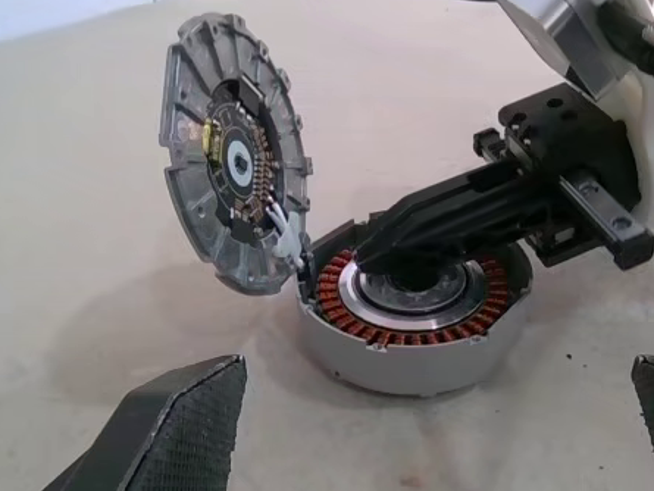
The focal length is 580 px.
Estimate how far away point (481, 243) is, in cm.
21.2
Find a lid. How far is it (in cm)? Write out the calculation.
Position in the image: (237, 174)
Edge pixels: (201, 17), (268, 293)
Apparent size = sqrt((268 - 201)^2 + (293 - 17)^2) = 284 px
Real size ≈ 8.5 cm
Depth = focal length * real size / apparent size = 580 * 8.5 / 284 = 17.4 cm
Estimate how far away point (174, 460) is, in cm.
7.3
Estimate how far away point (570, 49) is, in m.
0.157
